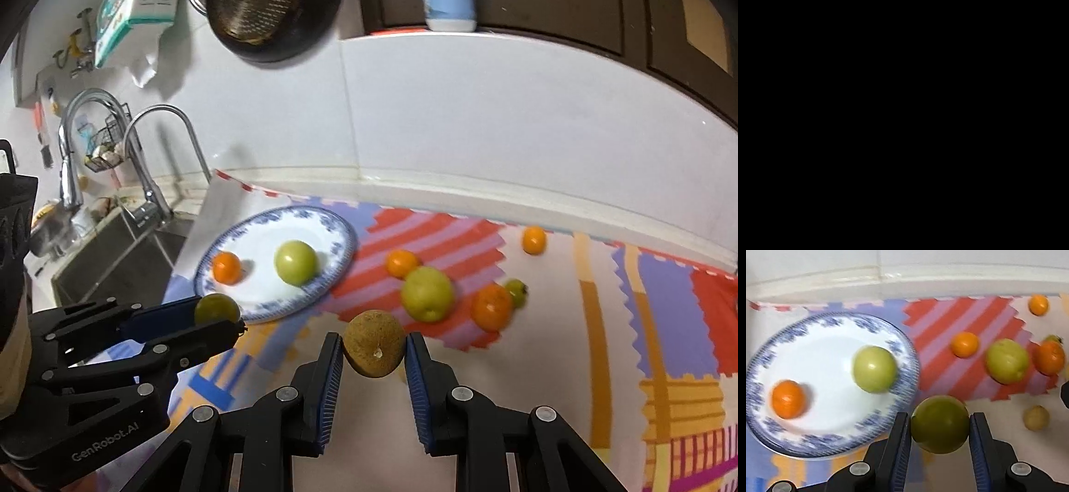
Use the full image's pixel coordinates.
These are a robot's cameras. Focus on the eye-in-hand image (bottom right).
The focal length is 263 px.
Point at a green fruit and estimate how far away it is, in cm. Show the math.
Position in the image: (939, 424)
Opposite edges: (910, 425), (969, 425)
Span in the image = 969 - 910 = 59 px
True span: about 2.6 cm
Depth = focal length * true span / span in the image = 263 * 2.6 / 59 = 11.6 cm
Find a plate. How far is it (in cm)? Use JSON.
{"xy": [896, 343], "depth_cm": 32.1}
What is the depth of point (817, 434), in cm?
22.7
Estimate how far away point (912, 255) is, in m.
0.362
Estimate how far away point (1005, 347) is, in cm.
27.8
